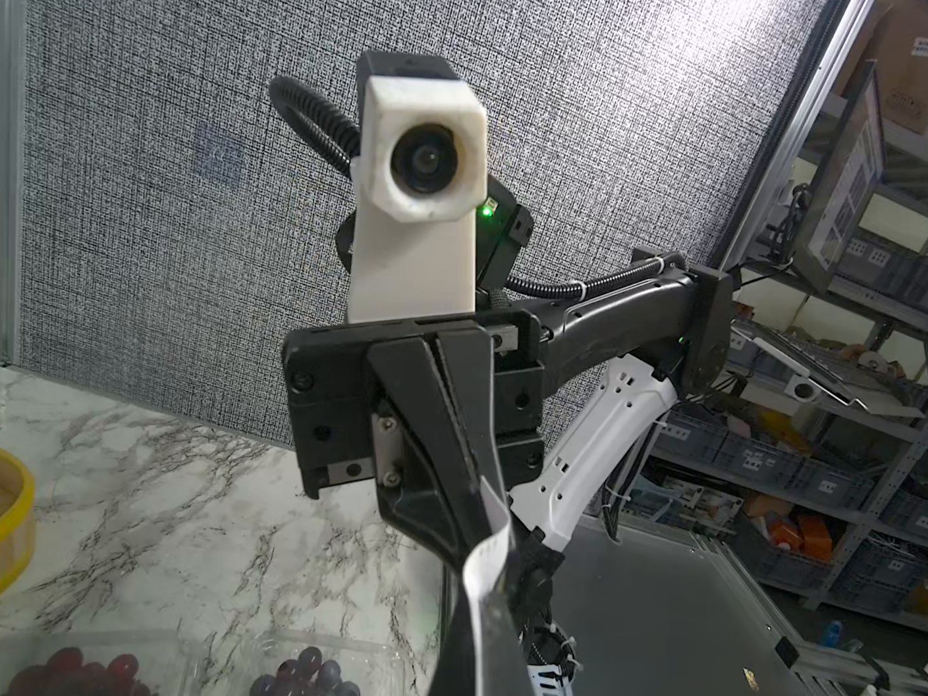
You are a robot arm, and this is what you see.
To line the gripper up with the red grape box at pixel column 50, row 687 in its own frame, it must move 196 mm down.
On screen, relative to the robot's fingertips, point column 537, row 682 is lower.
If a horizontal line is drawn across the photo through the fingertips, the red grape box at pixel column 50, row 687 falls below it.
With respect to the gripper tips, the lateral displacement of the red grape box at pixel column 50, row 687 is 256 mm left.
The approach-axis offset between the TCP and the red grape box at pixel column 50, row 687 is 94 mm.
